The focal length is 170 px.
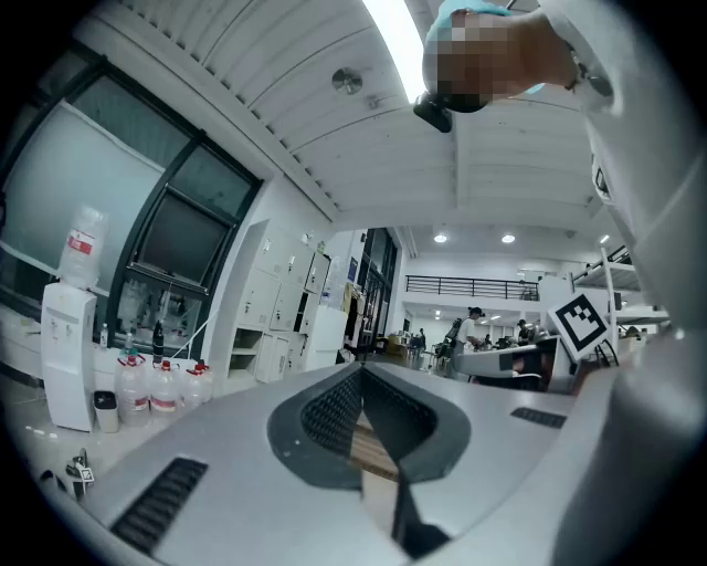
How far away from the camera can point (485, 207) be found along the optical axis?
65.22 inches

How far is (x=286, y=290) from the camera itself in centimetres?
149.0

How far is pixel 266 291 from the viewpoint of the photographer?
1.304 metres

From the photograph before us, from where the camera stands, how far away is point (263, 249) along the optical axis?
4.107 feet

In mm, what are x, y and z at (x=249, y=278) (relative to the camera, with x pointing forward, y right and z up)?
(1158, -821, 31)

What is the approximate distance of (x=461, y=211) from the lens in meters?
1.775

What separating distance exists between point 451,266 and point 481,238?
5.194 feet

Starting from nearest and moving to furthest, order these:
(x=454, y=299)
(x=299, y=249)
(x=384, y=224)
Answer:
(x=299, y=249)
(x=384, y=224)
(x=454, y=299)

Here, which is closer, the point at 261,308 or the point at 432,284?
the point at 261,308

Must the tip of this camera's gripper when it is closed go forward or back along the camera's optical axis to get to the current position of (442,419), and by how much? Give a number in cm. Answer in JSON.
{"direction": "back", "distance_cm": 6.1}

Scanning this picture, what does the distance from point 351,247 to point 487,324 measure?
6805mm

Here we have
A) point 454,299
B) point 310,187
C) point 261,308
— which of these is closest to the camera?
point 261,308

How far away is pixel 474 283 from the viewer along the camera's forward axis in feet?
18.359

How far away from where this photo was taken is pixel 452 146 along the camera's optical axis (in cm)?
123.7

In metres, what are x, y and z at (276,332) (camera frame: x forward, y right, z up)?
(1.402, -0.720, -0.457)

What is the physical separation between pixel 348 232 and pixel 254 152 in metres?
2.109

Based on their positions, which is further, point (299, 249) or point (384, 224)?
point (384, 224)

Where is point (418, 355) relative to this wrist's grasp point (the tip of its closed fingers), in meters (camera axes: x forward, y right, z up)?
(5.515, 2.268, -2.639)

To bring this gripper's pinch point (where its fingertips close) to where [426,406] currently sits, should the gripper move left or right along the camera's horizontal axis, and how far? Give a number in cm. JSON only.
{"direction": "right", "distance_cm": 2.1}

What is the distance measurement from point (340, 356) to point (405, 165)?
293.7cm

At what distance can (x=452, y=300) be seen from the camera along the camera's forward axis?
227.07 inches

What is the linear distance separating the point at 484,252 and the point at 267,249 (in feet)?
24.712

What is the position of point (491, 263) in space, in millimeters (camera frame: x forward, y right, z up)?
(5500, 5304, 723)

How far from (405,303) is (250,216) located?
5.890m

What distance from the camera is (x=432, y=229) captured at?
5.198 meters

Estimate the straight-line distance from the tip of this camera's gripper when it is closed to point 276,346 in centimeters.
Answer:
141.6

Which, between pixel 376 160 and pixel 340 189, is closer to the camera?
pixel 376 160
